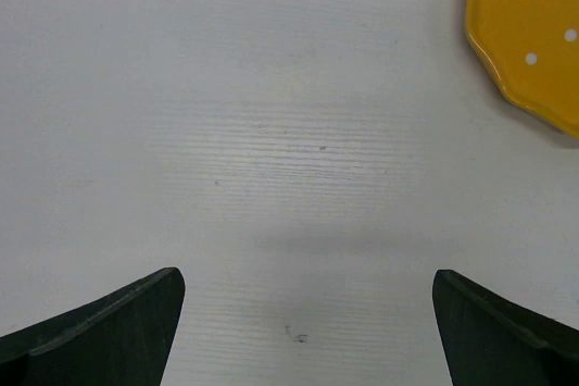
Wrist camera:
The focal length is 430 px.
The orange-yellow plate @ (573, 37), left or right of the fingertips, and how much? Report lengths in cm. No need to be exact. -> 17 centimetres to the right, more or less.
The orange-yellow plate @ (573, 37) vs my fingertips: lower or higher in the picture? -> The orange-yellow plate @ (573, 37) is higher in the picture.
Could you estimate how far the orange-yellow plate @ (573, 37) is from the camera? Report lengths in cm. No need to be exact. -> I'd say 27 centimetres.
